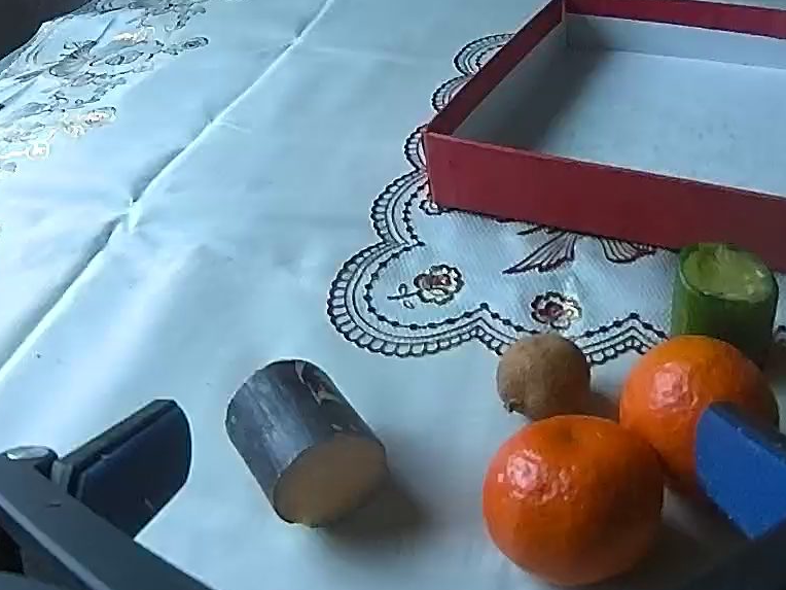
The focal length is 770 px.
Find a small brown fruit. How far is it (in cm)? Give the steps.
Location: (541, 374)
Edges: (496, 385), (589, 367)
Span in pixels = √((589 - 496)² + (385 - 367)²) = 95 px
Physical span ≈ 2.7 cm
Depth = focal length × physical span / span in pixels = 770 × 2.7 / 95 = 21.9 cm
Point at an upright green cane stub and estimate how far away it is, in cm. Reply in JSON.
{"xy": [724, 292], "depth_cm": 21.0}
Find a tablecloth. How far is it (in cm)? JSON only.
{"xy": [56, 238], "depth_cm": 32.4}
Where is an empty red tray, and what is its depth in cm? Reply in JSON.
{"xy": [776, 222], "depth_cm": 24.5}
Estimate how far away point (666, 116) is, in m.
0.355
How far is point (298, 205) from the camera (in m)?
0.325
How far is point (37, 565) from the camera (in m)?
0.074
